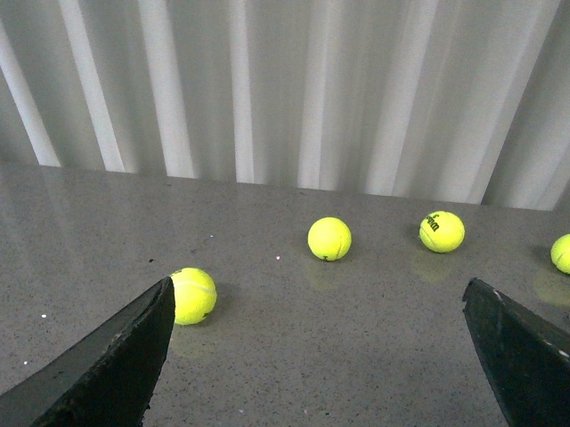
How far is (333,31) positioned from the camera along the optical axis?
590mm

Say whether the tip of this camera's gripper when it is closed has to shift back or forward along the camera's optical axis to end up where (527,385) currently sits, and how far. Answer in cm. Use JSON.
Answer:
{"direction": "back", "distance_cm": 2.4}

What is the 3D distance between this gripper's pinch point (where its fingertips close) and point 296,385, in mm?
307

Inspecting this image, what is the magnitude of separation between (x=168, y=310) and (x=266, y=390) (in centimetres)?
30.7

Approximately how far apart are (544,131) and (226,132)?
0.599 meters

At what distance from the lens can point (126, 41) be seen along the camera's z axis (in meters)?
0.634

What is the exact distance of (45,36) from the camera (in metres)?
0.638

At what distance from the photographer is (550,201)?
0.722 metres

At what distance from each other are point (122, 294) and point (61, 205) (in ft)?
0.981

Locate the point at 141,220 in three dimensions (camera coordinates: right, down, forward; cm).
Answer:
(-25.0, 0.3, 61.7)

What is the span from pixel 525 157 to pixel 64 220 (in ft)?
2.812

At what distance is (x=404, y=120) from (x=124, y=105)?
0.541m

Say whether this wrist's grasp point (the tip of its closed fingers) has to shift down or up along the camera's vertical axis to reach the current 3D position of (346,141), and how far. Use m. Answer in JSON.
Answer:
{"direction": "up", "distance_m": 0.170}

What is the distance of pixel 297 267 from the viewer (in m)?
0.530

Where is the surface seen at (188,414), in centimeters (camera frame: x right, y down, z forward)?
(-9.3, 18.8, 33.9)

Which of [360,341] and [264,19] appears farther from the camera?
[264,19]

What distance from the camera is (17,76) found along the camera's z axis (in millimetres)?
680

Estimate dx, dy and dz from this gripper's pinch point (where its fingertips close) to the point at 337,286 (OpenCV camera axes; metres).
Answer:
(0.066, 0.074, 0.397)

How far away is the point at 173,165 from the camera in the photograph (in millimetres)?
746

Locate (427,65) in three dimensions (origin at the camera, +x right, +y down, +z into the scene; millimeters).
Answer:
(248, -266, 612)

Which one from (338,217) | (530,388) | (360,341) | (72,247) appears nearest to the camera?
(530,388)

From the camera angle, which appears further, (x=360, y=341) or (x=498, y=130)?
(x=498, y=130)

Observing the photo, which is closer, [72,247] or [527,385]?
[527,385]

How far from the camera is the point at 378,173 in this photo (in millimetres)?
713

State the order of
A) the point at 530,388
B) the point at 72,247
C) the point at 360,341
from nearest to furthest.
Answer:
1. the point at 530,388
2. the point at 360,341
3. the point at 72,247

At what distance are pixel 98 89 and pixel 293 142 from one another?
0.376 metres

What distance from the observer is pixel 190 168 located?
29.24 inches
